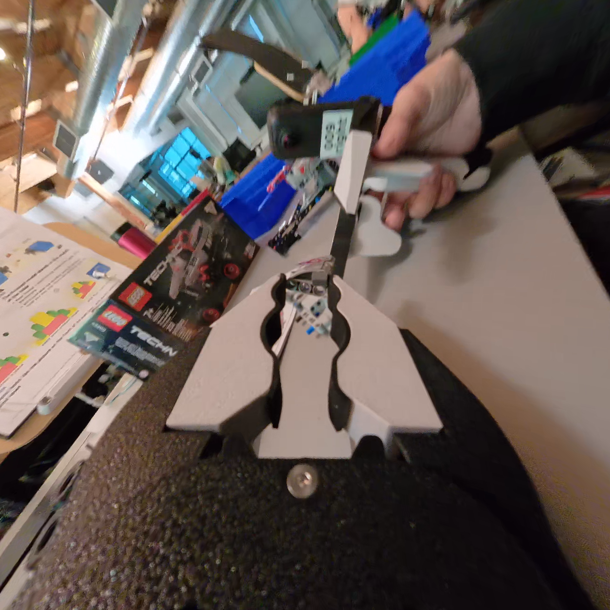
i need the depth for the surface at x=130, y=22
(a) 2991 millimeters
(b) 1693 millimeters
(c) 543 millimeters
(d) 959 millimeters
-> (a)
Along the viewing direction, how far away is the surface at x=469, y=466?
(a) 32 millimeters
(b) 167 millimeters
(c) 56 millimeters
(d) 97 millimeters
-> (c)
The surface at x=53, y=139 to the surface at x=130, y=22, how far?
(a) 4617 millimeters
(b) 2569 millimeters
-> (b)
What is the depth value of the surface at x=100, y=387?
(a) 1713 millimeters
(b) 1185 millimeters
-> (a)
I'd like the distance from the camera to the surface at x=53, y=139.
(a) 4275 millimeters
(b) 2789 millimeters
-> (a)
